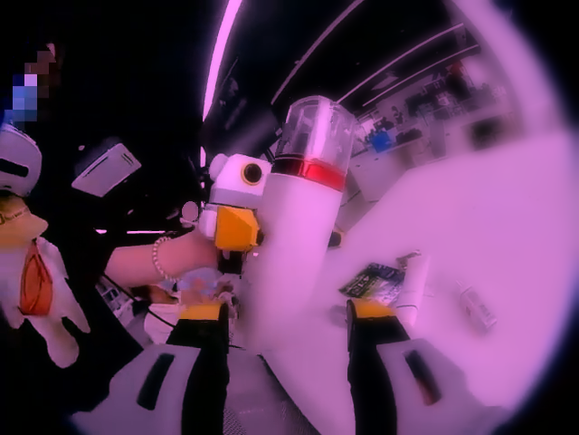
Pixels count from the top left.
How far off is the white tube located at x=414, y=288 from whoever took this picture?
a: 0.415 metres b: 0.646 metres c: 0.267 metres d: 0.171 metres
c: 0.267 metres

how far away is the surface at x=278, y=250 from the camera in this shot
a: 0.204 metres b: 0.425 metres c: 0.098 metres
c: 0.098 metres

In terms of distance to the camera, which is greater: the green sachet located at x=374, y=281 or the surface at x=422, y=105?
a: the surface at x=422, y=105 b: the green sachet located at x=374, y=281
a: the surface at x=422, y=105

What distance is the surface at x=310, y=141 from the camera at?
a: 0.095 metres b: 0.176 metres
a: 0.095 metres

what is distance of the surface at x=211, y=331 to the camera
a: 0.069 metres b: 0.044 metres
a: 0.069 metres

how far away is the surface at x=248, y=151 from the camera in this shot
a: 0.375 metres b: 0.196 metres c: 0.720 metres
c: 0.720 metres

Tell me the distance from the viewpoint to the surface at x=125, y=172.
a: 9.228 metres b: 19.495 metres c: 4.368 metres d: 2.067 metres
d: 2.067 metres

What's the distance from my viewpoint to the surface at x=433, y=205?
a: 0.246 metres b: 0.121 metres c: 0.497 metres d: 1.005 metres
c: 0.497 metres

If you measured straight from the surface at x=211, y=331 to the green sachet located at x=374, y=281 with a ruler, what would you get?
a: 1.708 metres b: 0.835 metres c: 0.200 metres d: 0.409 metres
d: 0.409 metres

